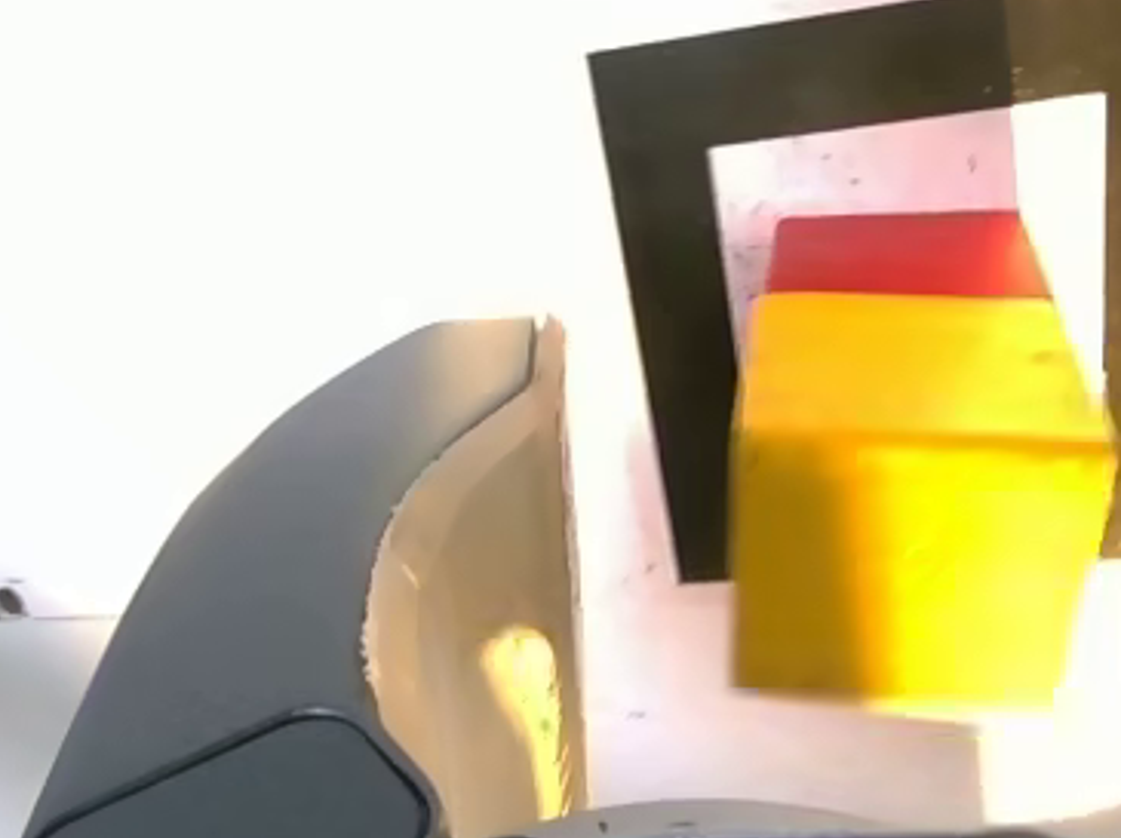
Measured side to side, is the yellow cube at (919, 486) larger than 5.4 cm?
no
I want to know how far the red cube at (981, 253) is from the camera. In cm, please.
17.9 cm.
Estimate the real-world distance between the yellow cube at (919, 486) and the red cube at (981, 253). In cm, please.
~6.2 cm
